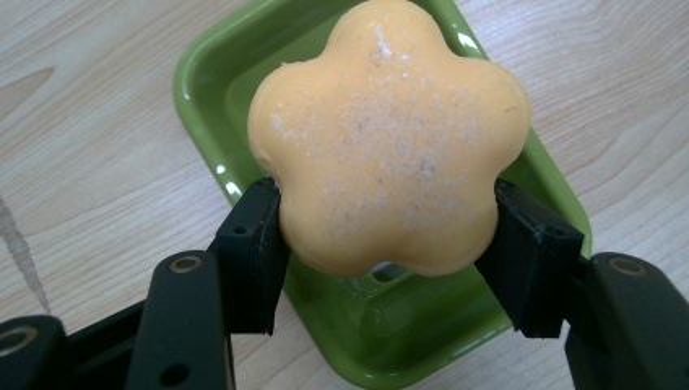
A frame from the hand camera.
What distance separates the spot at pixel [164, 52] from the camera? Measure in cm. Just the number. 14.7
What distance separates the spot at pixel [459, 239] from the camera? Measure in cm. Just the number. 7.9
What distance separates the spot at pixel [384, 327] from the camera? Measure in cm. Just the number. 13.2
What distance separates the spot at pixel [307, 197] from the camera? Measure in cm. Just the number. 7.8
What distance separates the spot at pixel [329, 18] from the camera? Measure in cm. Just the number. 13.7
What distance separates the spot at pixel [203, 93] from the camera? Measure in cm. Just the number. 11.5
